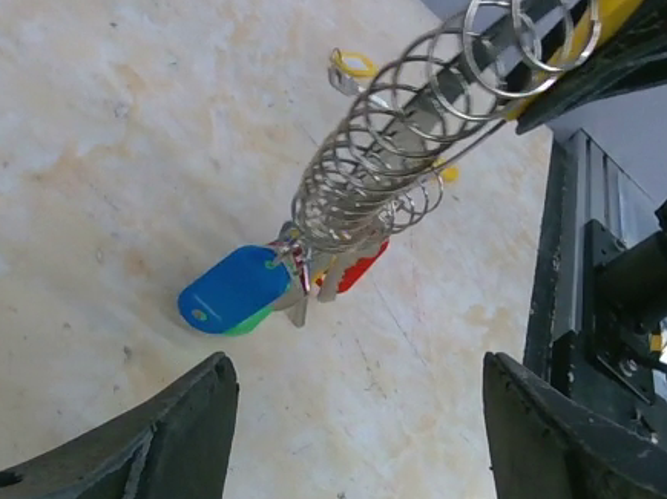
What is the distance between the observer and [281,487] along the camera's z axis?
223 mm

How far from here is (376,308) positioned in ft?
1.041

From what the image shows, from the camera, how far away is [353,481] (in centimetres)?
24.4

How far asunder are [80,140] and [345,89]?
8.54 inches

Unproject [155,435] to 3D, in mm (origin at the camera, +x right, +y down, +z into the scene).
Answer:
(-28, 29, 93)

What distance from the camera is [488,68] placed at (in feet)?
0.396

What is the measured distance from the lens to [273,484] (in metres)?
0.223

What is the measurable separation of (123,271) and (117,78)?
11.3cm

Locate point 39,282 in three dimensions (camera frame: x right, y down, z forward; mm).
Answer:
(-105, 12, 216)

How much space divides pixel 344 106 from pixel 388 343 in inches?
7.37

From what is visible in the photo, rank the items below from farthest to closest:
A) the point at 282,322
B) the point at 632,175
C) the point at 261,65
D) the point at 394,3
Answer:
the point at 632,175 > the point at 394,3 > the point at 261,65 > the point at 282,322

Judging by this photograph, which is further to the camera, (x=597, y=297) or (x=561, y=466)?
(x=597, y=297)

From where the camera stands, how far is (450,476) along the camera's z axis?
0.278 meters

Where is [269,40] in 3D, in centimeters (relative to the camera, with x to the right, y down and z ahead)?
(-4.3, -13.9, 41.0)

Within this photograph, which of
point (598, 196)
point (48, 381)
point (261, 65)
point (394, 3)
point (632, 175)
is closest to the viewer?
point (48, 381)

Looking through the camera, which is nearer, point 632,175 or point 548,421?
point 548,421

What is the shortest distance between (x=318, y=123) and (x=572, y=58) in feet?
0.750

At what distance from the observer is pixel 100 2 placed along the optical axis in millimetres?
327

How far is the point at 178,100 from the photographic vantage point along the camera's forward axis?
320mm

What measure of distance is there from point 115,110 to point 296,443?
0.174 m

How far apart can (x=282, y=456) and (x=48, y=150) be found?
0.157 m

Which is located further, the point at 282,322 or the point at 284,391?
the point at 282,322

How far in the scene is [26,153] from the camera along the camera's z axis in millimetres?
245
